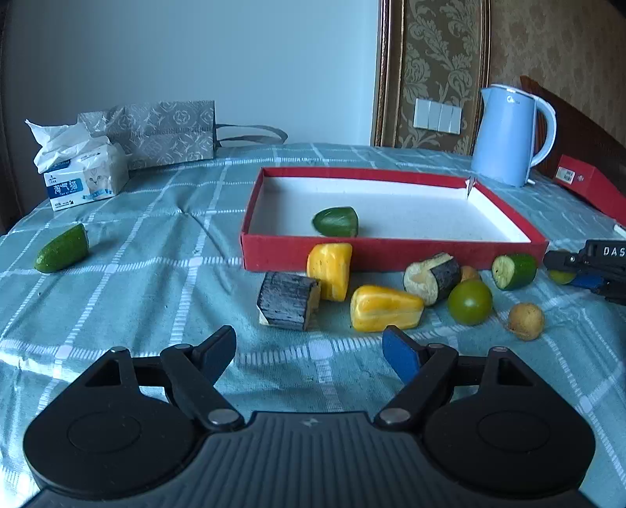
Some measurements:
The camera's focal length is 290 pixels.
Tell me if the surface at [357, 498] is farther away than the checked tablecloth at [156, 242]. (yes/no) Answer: no
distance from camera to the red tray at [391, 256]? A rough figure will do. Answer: approx. 23 cm
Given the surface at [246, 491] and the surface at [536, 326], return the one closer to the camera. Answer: the surface at [246, 491]
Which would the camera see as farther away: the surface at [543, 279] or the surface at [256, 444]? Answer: the surface at [543, 279]
